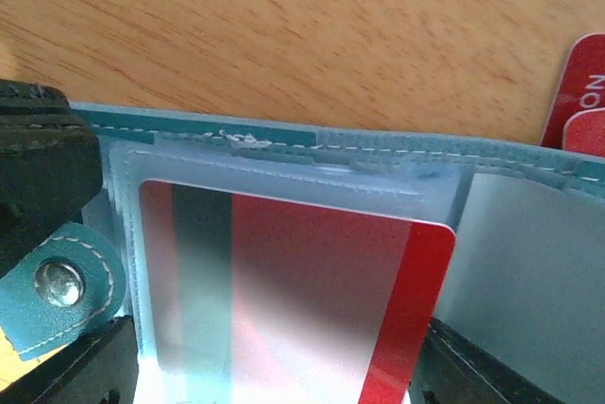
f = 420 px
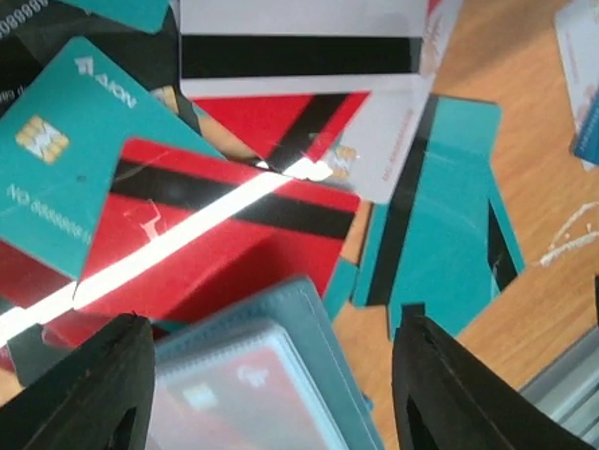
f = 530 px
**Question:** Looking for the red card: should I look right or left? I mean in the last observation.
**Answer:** left

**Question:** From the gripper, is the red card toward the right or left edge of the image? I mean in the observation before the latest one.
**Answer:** right

